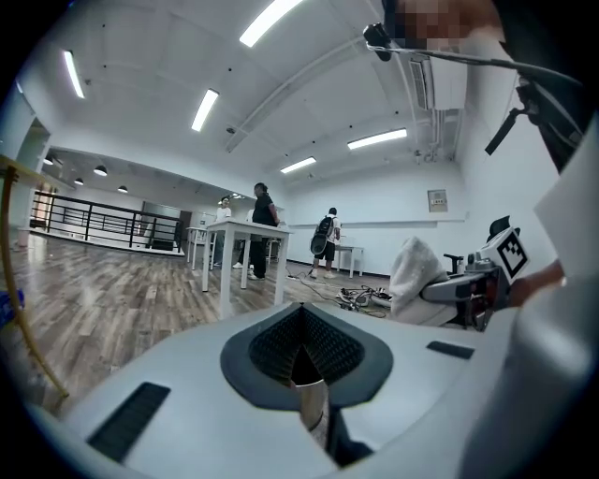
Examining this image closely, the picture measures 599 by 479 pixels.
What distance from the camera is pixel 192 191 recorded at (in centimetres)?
537.4

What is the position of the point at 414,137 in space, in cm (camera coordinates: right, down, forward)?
(256.4, -222.3, 227.3)

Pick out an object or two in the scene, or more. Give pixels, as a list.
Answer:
- cloth (412,278)

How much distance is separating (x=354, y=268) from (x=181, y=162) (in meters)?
5.638

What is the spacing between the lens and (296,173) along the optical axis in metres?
4.917

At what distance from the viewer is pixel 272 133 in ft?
10.375

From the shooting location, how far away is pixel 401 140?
2.489 m

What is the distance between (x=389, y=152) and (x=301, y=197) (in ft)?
10.841

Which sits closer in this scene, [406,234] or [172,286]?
[172,286]

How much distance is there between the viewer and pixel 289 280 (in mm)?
2504

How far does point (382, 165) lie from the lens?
3.417 m

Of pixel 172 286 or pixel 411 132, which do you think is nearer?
pixel 172 286

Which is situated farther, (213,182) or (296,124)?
(213,182)

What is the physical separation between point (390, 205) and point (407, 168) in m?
1.121

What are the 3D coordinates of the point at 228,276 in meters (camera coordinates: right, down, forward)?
(-0.484, 0.272, 0.888)

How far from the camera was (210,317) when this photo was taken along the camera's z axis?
2.941 feet

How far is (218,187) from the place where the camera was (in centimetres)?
375.2

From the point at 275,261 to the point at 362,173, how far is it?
13.677 feet
